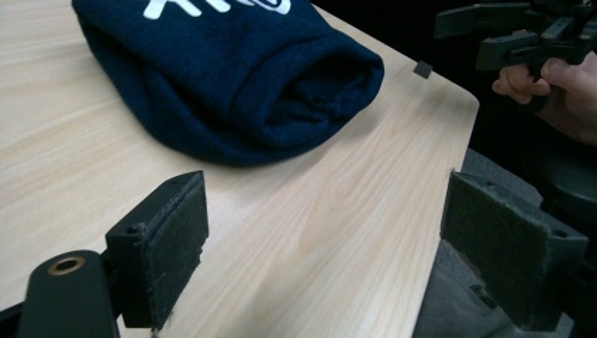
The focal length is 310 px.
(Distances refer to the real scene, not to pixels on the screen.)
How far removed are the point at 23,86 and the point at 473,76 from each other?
1.752 ft

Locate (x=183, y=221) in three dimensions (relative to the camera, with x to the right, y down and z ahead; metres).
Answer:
(-0.030, 0.014, 0.081)

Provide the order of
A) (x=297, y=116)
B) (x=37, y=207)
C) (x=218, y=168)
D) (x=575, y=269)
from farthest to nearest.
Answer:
1. (x=297, y=116)
2. (x=218, y=168)
3. (x=37, y=207)
4. (x=575, y=269)

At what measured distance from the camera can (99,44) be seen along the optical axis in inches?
8.46

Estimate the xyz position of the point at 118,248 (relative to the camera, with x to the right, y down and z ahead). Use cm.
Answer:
(-3.7, 1.6, 6.2)

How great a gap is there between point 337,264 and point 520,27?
297 millimetres

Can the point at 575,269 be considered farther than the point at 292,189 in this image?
No

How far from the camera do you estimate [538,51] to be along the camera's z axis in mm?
244

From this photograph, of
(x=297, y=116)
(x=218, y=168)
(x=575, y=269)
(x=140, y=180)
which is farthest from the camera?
(x=297, y=116)

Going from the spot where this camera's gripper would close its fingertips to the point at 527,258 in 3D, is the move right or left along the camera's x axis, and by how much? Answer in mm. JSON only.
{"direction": "right", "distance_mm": 41}

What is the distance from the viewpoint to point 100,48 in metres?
0.21

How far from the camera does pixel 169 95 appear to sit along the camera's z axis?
183mm

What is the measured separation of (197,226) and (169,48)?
0.15m

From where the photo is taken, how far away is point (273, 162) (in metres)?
0.21

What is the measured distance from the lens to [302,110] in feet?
0.72

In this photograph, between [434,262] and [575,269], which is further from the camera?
[434,262]

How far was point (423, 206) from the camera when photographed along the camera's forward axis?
0.746 ft

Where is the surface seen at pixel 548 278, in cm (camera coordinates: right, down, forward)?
(5.3, 2.3, 6.4)

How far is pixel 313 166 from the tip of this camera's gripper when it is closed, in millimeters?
107

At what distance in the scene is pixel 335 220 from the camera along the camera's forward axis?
19.3cm

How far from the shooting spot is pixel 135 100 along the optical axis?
0.20m

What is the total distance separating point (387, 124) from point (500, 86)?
13.1 centimetres

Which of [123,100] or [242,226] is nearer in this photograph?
[242,226]

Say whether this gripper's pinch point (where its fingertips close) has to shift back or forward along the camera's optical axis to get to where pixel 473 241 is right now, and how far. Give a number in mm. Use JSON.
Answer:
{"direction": "back", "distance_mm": 31}

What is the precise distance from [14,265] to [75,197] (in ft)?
0.12

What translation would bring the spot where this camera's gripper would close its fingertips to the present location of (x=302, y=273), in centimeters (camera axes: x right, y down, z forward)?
(-0.8, 4.8, 4.8)

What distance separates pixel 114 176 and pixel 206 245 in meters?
0.07
